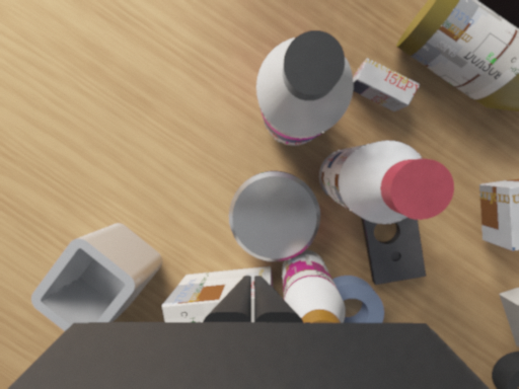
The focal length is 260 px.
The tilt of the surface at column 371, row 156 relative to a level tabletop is 63 deg.
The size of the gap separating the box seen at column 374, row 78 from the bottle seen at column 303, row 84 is 1.0 inches.
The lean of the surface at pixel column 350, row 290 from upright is 90 deg.
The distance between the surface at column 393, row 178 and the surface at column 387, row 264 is 6.7 inches.
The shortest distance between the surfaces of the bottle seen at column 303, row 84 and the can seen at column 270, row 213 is 1.1 inches.
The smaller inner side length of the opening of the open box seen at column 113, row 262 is 2.1 inches.
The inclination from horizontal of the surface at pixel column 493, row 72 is 41 deg.
